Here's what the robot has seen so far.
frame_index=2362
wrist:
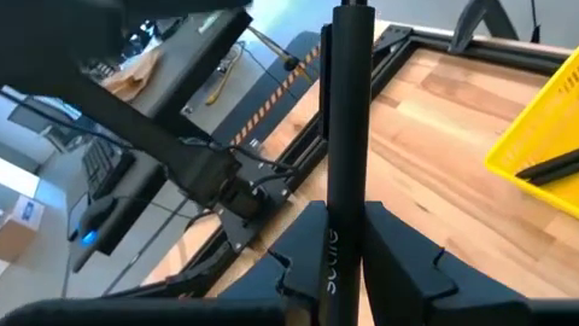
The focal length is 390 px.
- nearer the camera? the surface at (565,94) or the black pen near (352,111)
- The black pen near (352,111).
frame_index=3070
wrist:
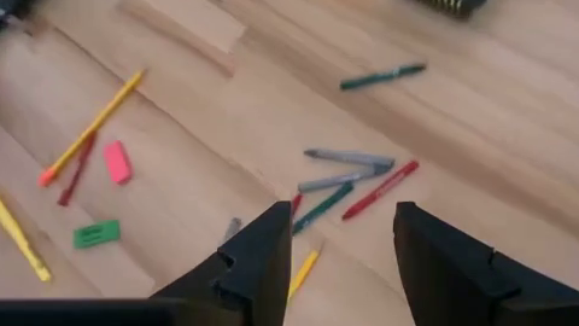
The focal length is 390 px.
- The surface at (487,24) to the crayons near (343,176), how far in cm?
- Approximately 21 cm.
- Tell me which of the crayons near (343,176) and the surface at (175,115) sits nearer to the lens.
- The crayons near (343,176).
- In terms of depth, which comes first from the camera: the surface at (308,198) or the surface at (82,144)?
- The surface at (308,198).
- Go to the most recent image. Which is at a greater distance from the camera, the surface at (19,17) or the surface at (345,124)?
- The surface at (19,17).
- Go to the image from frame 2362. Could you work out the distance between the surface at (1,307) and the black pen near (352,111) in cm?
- Approximately 562 cm.
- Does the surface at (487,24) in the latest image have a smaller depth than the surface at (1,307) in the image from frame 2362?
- Yes.
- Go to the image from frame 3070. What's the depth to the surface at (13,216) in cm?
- Approximately 46 cm.
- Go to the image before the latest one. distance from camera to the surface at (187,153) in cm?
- Approximately 53 cm.
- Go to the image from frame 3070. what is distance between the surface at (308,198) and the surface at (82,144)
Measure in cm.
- Approximately 27 cm.
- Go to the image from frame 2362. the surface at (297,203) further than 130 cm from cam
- No.
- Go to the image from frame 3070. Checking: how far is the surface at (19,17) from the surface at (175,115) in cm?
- Approximately 29 cm.
